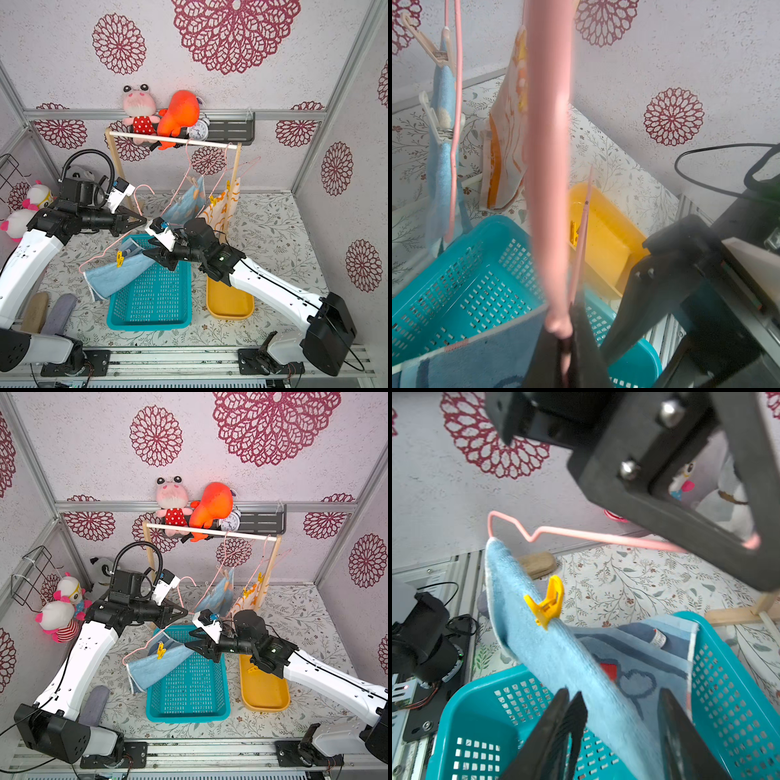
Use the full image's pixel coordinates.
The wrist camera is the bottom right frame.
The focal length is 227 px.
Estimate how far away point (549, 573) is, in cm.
55.8
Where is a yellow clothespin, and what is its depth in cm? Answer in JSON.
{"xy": [546, 601], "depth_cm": 16.0}
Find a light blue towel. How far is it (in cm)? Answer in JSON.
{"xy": [565, 656], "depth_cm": 16.3}
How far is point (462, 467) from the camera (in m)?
0.498
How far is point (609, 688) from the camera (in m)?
0.144
